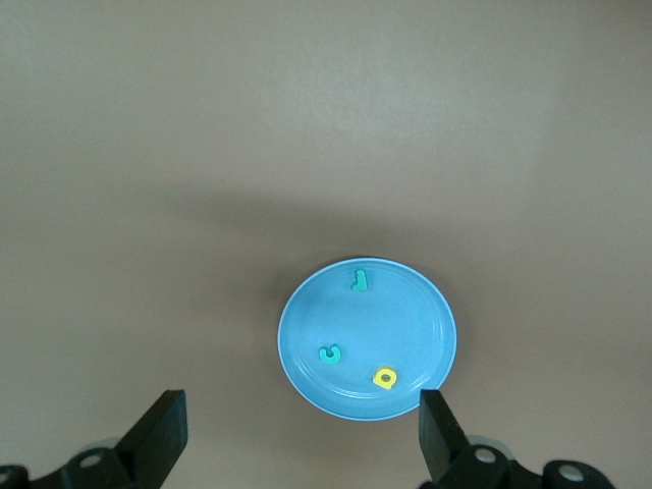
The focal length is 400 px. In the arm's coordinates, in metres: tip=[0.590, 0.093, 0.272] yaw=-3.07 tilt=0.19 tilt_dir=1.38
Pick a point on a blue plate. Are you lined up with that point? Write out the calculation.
Blue plate: pixel (368, 336)
Where the gripper would land: (332, 237)
Gap right in the picture: about 0.041 m
Gap up in the picture: about -0.117 m
Picture right, in the arm's axes = (cos(yaw), sin(yaw)) = (cos(-3.07), sin(-3.07)) = (-0.997, -0.072)
Picture up, in the arm's axes = (-sin(yaw), cos(yaw)) = (0.072, -0.997)
Move = gap right * picture right + gap up * picture up = 0.041 * (-0.997, -0.072) + (-0.117) * (0.072, -0.997) = (-0.049, 0.114) m
Goal = tip + move = (0.590, 0.093) + (-0.049, 0.114) = (0.541, 0.207) m
Distance to move = sqrt((-0.049)^2 + 0.114^2) = 0.124 m
Lined up (within 0.02 m)? 0.124 >= 0.02, so no
